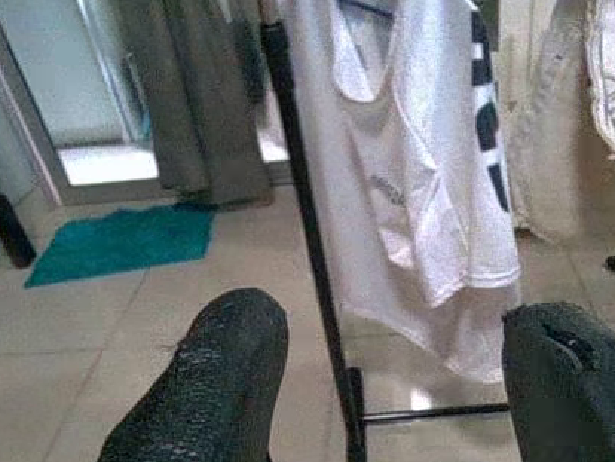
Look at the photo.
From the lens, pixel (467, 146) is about 59.3cm away.
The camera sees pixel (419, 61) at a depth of 59.4cm.
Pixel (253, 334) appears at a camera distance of 8.2cm.
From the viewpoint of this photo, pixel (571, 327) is 8.1cm away.
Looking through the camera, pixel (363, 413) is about 106.6cm away.
